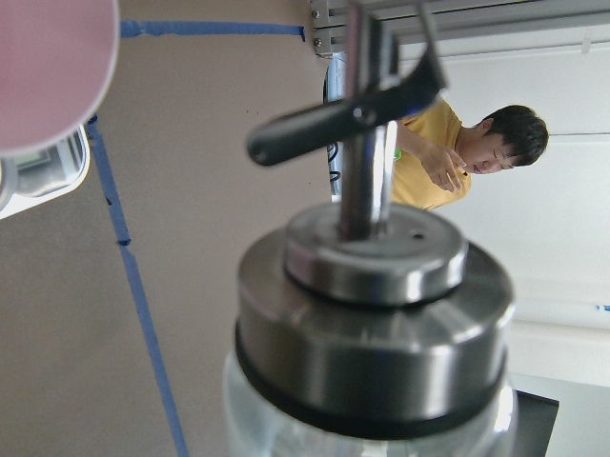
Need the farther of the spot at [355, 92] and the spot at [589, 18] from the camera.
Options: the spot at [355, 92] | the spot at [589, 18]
the spot at [589, 18]

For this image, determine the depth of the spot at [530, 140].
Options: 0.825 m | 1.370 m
1.370 m

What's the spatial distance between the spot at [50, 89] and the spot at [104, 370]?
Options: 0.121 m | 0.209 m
0.209 m

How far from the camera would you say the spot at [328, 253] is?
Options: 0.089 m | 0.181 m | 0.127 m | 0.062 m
0.181 m

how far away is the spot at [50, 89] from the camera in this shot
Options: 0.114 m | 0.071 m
0.114 m

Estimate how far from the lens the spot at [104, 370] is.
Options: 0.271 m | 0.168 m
0.271 m

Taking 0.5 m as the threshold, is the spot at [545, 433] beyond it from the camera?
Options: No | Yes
Yes

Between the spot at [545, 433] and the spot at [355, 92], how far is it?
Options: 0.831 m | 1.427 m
0.831 m

